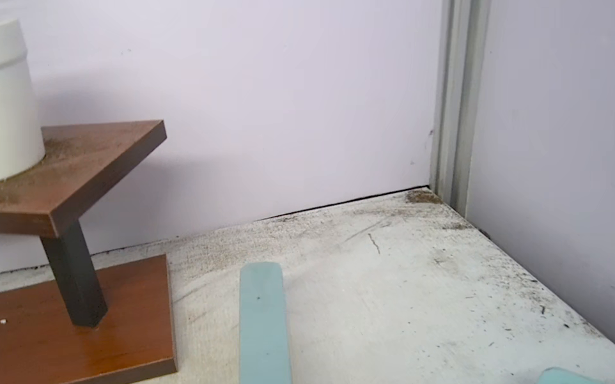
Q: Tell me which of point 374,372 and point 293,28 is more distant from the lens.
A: point 293,28
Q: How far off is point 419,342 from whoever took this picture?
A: 35.4 centimeters
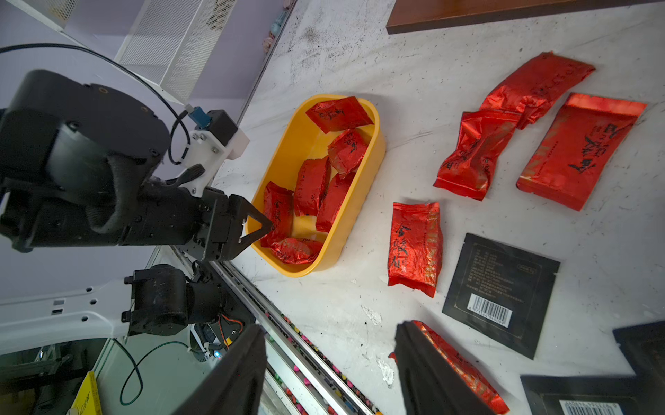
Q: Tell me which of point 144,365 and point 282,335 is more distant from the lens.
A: point 144,365
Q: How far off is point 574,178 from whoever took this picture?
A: 22.3 centimeters
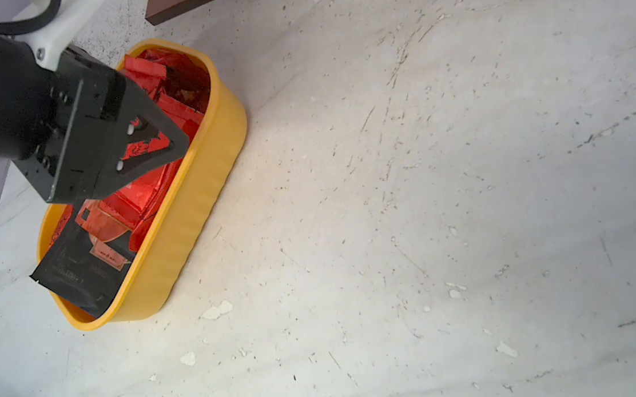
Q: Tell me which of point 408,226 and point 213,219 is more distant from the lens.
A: point 213,219
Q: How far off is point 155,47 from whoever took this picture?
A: 34.4 centimeters
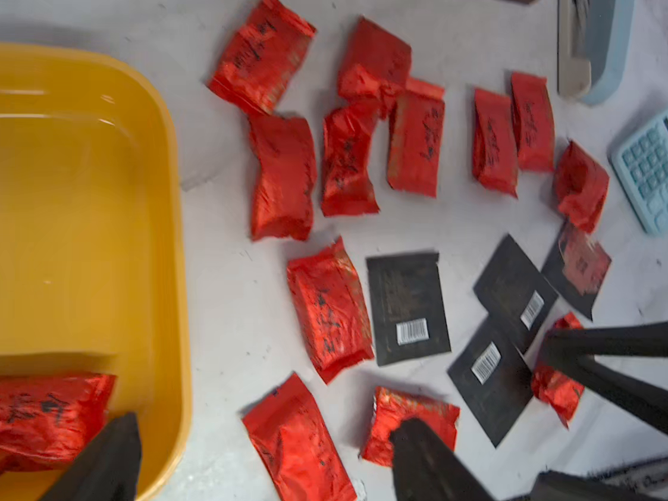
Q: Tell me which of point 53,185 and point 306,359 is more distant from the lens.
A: point 306,359
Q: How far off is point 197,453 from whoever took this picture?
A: 29.2 centimeters
